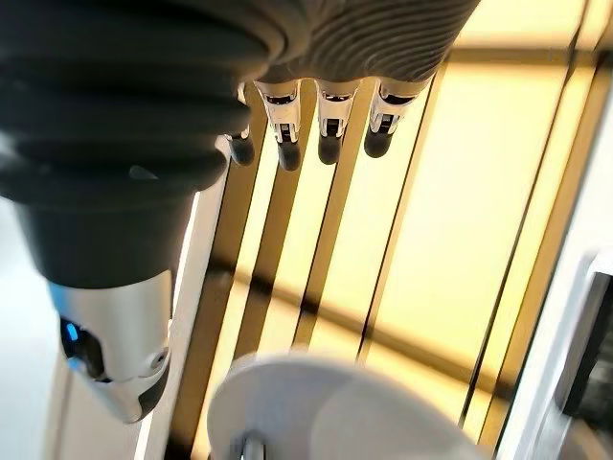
Operator: Has the spot at pixel (330, 69) got more than 4 centimeters of space between it and the camera?
Robot: yes
Operator: Please identify which of the spot at pixel (208, 160) and the spot at pixel (89, 339) is nearest the camera.
Robot: Looks like the spot at pixel (208, 160).
Operator: Please report the distance between the lens and the spot at pixel (436, 28). [centimetres]
Robot: 7.9 centimeters.
Operator: The spot at pixel (107, 148) and the spot at pixel (162, 307): which of them is farther from the lens?
Robot: The spot at pixel (162, 307), by depth.
